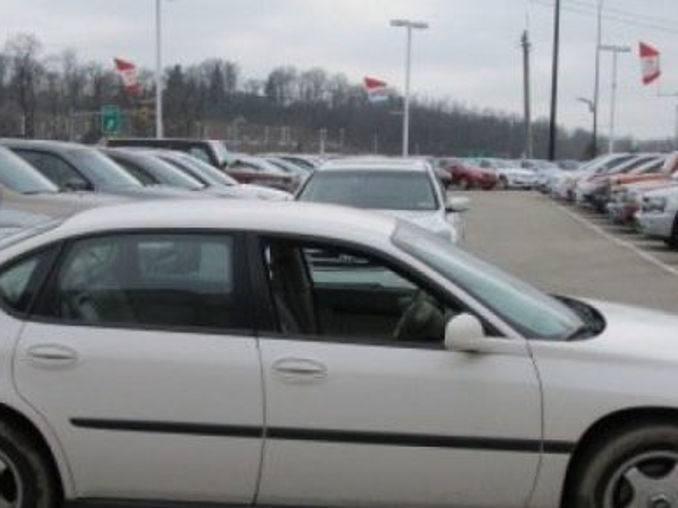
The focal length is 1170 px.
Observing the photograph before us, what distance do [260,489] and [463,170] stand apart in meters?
51.3

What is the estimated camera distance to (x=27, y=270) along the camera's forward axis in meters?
4.82

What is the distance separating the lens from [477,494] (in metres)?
4.57

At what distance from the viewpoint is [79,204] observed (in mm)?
11918

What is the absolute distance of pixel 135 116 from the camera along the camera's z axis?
2361 inches

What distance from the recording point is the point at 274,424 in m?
4.53

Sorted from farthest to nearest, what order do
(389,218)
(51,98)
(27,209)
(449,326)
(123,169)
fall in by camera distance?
(51,98), (123,169), (27,209), (389,218), (449,326)

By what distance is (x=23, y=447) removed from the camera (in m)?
4.61

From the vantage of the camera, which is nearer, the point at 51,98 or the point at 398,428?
the point at 398,428

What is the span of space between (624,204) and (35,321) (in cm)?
2143

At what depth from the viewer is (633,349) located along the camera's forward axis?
4.70 metres

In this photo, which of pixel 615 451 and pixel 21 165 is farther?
pixel 21 165

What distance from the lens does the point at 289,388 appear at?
4.54m

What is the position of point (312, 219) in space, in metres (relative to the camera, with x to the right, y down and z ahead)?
(-0.11, -0.14, 4.94)

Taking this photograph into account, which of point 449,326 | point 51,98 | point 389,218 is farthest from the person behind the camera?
point 51,98

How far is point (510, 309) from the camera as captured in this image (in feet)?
16.2

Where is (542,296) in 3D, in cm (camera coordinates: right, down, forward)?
(93, 20, 539)

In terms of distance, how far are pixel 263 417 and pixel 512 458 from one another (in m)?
0.98

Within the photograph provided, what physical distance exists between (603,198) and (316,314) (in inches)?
1080

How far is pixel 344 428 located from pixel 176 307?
0.84 metres

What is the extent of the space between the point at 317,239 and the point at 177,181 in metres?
13.7

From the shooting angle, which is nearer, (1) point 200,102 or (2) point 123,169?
(2) point 123,169

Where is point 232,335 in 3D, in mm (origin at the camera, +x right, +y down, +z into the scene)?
(-425, 325, 4618)
